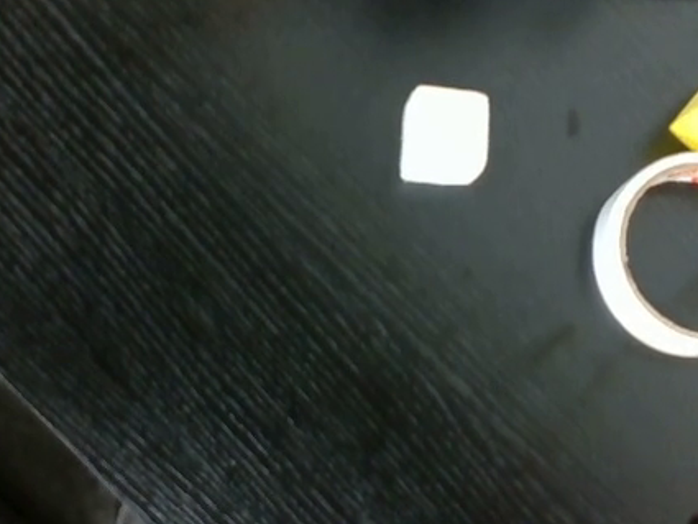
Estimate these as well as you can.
Prompt: What's the camera depth reading for the tape roll near (697, 252)?
(A) 79.0 centimeters
(B) 16.5 centimeters
(C) 27.8 centimeters
(D) 46.9 centimeters
Response: D

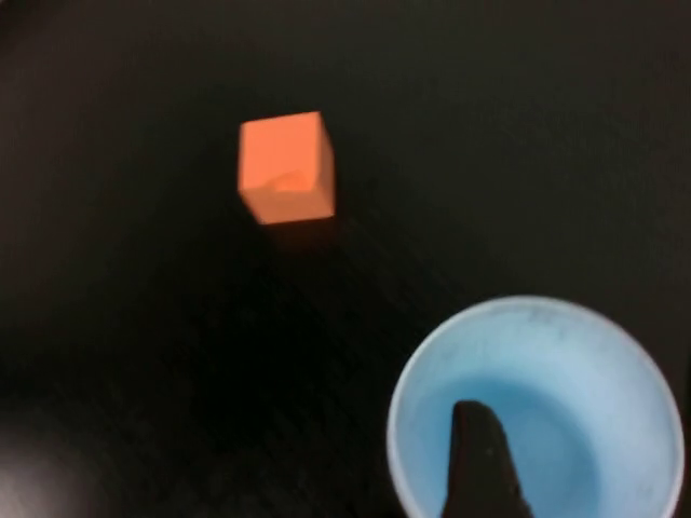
Prompt: What's the camera depth reading for the point at (568, 290)?
(A) 6.2 centimeters
(B) 28.4 centimeters
(C) 13.3 centimeters
Response: B

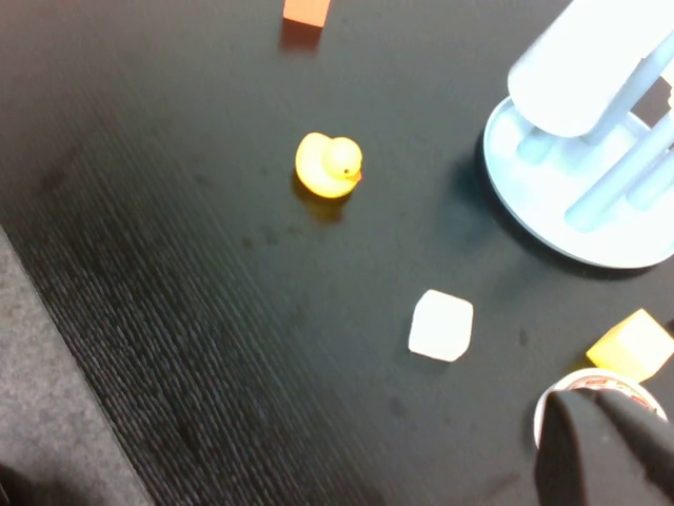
Prompt: What's the camera depth reading for the cup stand near (549, 228)?
(A) 30.6 centimeters
(B) 50.2 centimeters
Response: B

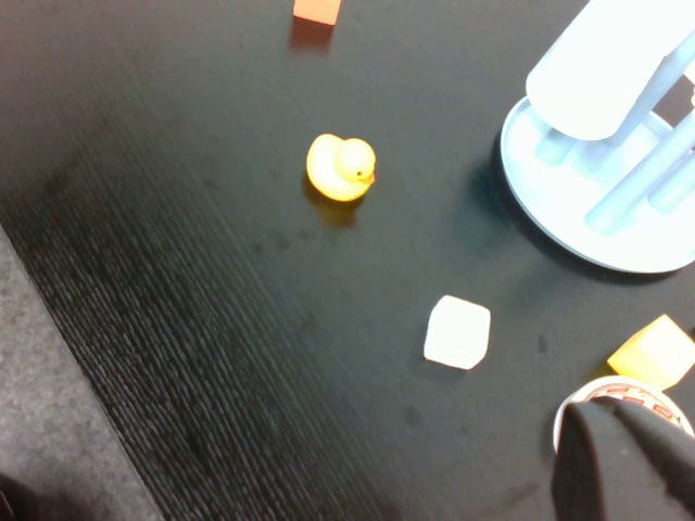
Prompt: What's the camera depth reading for the point at (547, 492)?
(A) 40.3 centimeters
(B) 85.2 centimeters
Response: A

